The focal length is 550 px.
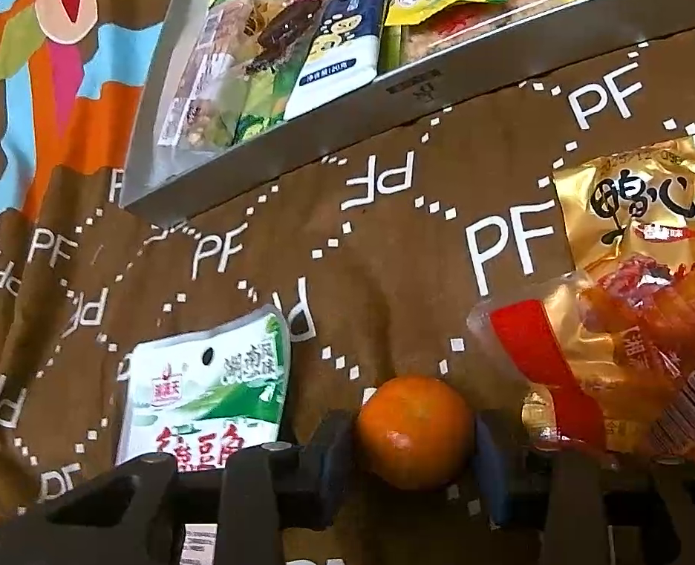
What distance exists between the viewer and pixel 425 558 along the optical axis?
0.451 feet

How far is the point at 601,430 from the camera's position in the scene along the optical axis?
130 millimetres

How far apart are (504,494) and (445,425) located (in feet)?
0.114

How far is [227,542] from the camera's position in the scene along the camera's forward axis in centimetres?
6.5

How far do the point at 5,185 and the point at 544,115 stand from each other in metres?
0.425

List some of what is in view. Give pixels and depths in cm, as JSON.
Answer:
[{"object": "gold packet", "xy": [649, 211], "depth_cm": 14.4}, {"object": "small orange", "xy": [415, 433], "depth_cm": 12.6}]

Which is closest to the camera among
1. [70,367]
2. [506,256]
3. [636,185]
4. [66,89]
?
[636,185]

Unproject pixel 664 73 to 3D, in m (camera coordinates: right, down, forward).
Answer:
(0.117, -0.080, 0.173)

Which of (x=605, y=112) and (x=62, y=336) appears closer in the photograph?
(x=605, y=112)

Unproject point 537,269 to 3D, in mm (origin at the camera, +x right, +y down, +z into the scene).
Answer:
(58, -4, 162)

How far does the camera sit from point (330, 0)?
283mm

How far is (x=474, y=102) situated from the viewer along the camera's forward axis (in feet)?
0.733

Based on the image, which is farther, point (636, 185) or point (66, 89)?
point (66, 89)

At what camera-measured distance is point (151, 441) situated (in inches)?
7.89

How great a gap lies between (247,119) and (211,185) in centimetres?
3.9

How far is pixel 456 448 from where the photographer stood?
4.96 inches

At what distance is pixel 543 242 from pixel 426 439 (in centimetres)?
7.7

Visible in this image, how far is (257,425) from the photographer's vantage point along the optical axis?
7.11 inches
